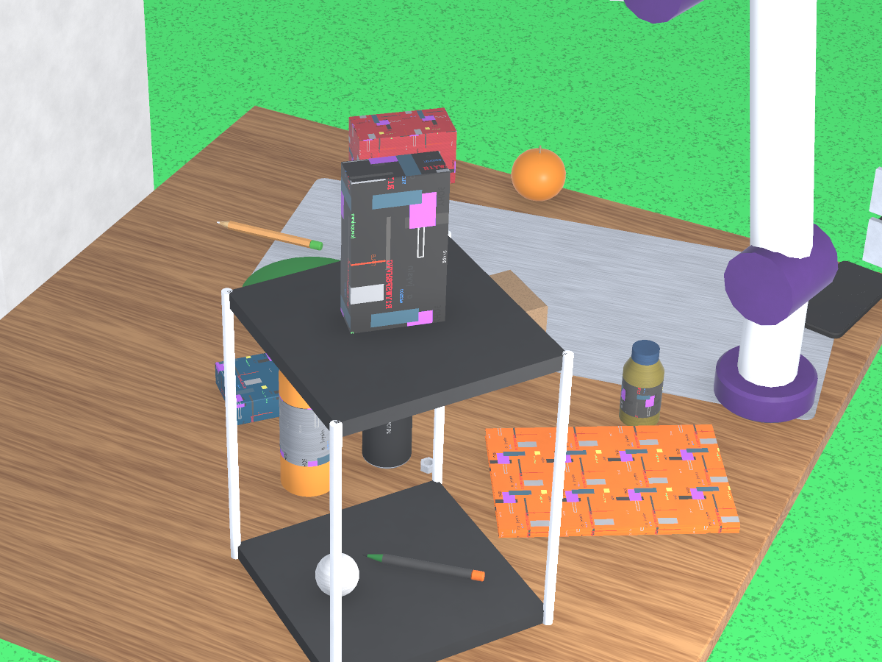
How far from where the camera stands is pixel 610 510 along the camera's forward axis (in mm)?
2199

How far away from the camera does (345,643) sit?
201.6cm

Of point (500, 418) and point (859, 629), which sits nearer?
point (500, 418)

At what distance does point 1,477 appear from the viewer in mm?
2233

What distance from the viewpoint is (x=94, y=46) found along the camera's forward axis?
386.8cm

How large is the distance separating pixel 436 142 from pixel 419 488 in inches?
25.35

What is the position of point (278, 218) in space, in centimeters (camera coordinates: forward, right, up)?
(267.6, -20.5, 14.2)

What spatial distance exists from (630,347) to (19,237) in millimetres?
1681

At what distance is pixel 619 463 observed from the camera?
7.431 feet

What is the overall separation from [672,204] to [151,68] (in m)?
1.280

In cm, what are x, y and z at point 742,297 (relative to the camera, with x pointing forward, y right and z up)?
(228.4, 32.5, 3.6)

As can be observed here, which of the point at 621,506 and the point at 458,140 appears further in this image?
the point at 458,140

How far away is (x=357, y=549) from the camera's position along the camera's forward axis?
212.9 centimetres

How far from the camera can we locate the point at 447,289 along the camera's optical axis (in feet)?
6.466

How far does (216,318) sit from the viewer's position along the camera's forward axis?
2.488 meters

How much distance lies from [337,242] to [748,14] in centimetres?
281.2

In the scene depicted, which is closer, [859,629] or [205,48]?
[859,629]
